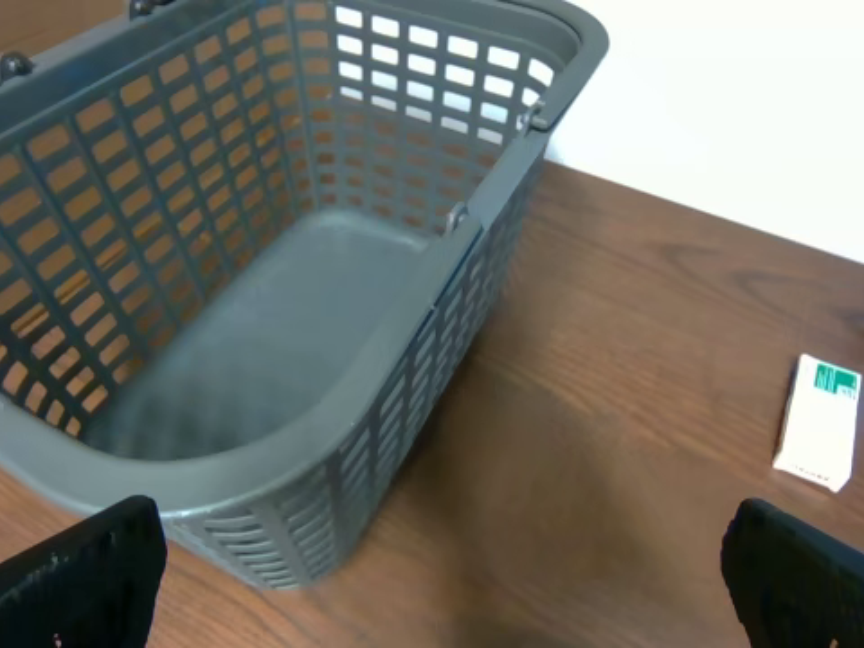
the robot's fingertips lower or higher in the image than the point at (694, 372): lower
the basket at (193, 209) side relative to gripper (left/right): left
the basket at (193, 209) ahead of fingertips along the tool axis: 0.40 meters
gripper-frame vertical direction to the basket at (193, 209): down
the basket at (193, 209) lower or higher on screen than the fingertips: higher
